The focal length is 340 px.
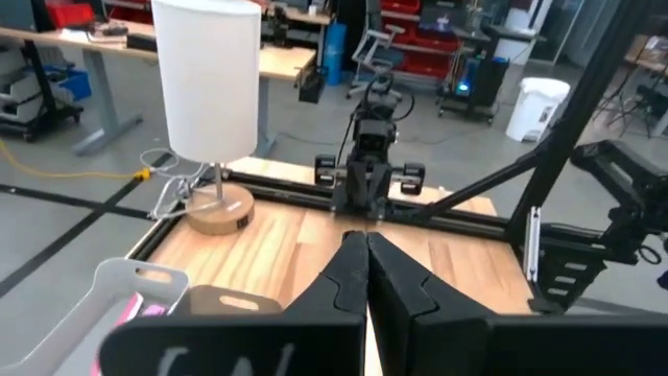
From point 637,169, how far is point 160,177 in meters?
2.42

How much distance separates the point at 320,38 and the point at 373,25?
72.1 cm

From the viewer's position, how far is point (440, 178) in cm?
282.4

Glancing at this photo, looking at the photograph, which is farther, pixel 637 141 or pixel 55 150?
pixel 637 141

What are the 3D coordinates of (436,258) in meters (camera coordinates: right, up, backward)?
(0.211, -0.141, -0.712)

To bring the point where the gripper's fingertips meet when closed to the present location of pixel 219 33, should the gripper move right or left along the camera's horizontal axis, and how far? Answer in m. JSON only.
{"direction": "left", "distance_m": 0.179}

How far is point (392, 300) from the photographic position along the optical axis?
72 millimetres

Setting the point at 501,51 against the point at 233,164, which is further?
the point at 501,51

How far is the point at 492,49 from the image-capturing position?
12.974ft

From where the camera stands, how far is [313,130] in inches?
128.17

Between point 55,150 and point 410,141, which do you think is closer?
point 55,150

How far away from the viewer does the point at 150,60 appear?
6.898 feet

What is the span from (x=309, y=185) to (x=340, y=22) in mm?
4379

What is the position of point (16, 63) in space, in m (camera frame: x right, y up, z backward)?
(-2.396, 0.958, -2.503)

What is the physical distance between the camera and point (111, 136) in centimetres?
263.0

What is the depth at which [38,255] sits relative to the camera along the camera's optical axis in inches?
62.73

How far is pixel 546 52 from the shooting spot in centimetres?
405.1

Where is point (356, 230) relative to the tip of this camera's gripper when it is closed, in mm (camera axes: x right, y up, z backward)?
(34, -68, -650)

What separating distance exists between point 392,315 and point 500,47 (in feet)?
15.36

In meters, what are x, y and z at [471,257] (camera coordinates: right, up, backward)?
(0.291, -0.143, -0.730)

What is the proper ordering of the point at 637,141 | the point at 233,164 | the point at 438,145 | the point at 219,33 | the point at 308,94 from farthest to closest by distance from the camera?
the point at 637,141, the point at 438,145, the point at 308,94, the point at 233,164, the point at 219,33

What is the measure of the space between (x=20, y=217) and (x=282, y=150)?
66.44 inches

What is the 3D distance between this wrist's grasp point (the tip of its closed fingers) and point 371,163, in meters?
0.47

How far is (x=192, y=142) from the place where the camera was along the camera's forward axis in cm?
58.5

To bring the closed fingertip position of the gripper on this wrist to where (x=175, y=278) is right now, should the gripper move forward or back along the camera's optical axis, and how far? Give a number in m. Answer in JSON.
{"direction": "forward", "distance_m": 0.379}

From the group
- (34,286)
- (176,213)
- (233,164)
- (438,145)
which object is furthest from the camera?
(438,145)

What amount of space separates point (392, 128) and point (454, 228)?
337mm
